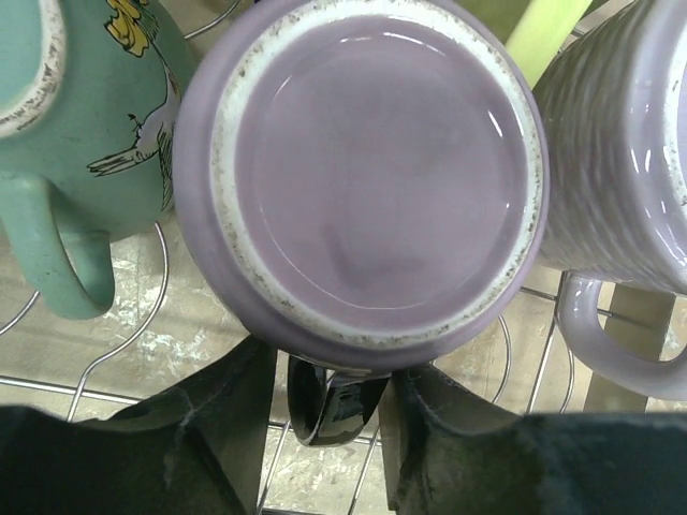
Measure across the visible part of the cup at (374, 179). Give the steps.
Actual size ≈ 7.8 cm
Endpoints: (206, 278), (529, 89)
Size in pixels = √((529 − 206)² + (278 − 89)²) = 374 px
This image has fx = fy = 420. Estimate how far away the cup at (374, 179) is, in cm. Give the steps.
Depth = focal length × actual size ÷ size in pixels = 420 × 7.8 ÷ 374 = 8.8 cm
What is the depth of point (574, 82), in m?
0.12
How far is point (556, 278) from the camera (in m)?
0.26
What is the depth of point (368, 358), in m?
0.08
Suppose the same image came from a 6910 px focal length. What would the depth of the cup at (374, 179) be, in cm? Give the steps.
Depth = focal length × actual size ÷ size in pixels = 6910 × 7.8 ÷ 374 = 144.1 cm
